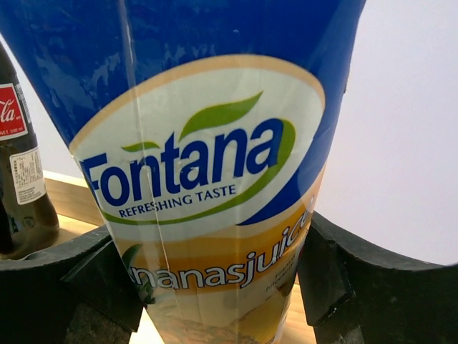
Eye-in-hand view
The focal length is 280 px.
**Right or left: which way to slide the gripper toward the dark Coca-Cola bottle at pixel (29, 222)? Answer in a sentence.**
In this image, the dark Coca-Cola bottle at pixel (29, 222) sits on the gripper's left.

**Moving forward 13 cm along where it's aimed, does the hand stay short of the dark Coca-Cola bottle at pixel (29, 222)? (yes/no)**
No

